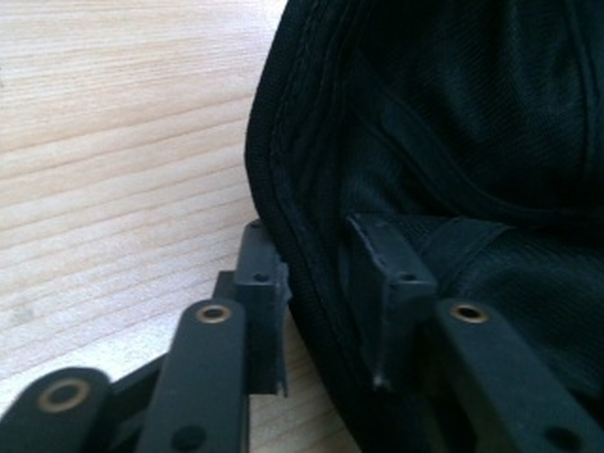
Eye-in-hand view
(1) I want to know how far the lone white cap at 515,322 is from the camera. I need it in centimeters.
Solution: I don't see the lone white cap anywhere in the frame.
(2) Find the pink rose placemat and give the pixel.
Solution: I can't find the pink rose placemat in this picture.
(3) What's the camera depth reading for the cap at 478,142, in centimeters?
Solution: 12.8 centimeters
